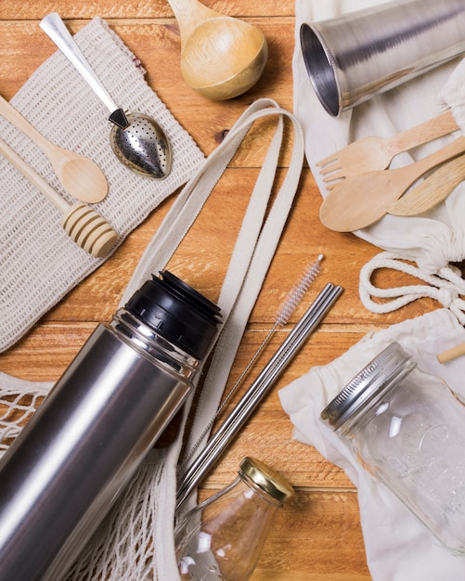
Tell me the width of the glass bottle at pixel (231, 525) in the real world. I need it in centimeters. Something like 5.3 centimeters.
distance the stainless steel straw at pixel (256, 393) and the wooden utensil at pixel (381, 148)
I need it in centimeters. Roughly 20.0 centimeters in a straight line.
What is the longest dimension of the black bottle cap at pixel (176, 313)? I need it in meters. Somewhere around 0.059 meters.
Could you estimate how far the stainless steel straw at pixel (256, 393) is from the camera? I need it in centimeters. Maybe 68.5 centimeters.
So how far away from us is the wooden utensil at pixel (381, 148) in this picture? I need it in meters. Maybe 0.679 meters.
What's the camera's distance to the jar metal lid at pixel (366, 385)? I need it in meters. Close to 0.605 meters.
